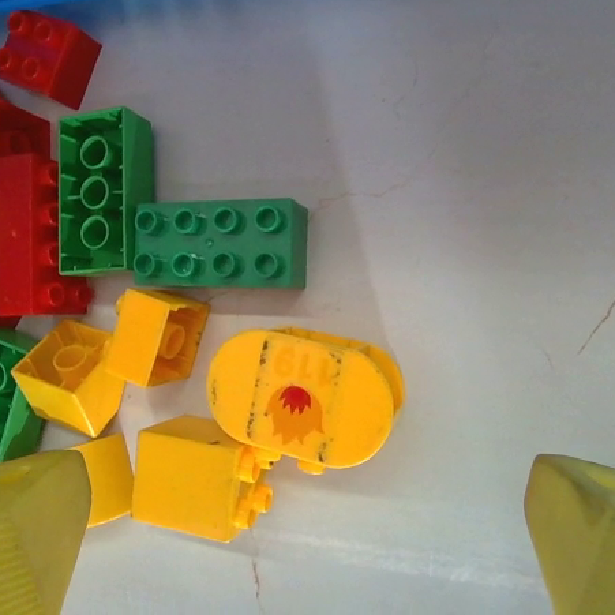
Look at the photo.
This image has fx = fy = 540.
Starting at the green brick at (105, 145) in the picture, which direction, left or right, leads horizontally to the yellow brick at (199, 482)? Answer in JSON.

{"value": "right"}

Would the horizontal pixel coordinate of the centre be larger than that of the yellow brick at (199, 482)? Answer in JSON.

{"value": "yes"}

